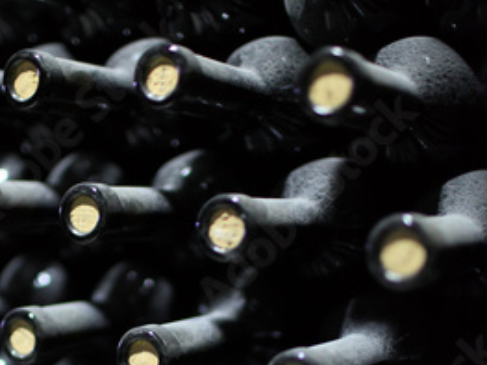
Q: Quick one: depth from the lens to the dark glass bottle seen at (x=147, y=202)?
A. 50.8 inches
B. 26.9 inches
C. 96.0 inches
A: B. 26.9 inches
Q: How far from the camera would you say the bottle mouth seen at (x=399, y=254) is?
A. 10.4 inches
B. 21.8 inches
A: B. 21.8 inches
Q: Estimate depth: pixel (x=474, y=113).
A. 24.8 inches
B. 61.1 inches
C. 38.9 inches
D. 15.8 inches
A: A. 24.8 inches
